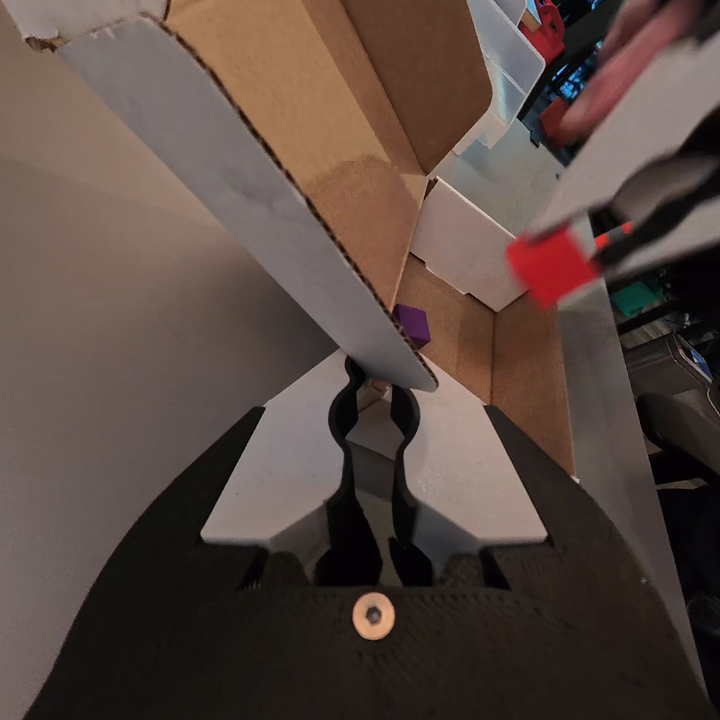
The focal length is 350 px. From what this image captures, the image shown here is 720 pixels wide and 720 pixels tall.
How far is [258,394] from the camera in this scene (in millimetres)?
154

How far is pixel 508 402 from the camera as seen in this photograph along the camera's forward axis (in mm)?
214

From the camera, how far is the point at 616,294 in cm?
254.8

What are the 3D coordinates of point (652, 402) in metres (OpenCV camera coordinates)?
(0.356, 0.053, 0.402)

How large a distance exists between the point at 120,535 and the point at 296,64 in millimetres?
167

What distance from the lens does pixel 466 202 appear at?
0.702ft

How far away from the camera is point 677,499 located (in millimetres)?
343

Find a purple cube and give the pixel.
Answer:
(412, 330)

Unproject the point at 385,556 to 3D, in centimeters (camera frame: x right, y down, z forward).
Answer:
(1.1, 8.8, 15.0)

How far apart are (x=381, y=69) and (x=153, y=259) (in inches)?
5.53

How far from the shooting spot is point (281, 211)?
64 millimetres

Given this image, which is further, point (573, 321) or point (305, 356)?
point (573, 321)

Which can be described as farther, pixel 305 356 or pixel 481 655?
pixel 305 356

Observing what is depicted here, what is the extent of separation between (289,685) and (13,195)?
187 mm

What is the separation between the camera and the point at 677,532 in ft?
1.020

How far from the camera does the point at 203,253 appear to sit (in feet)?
0.561

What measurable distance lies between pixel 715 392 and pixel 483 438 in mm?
4431
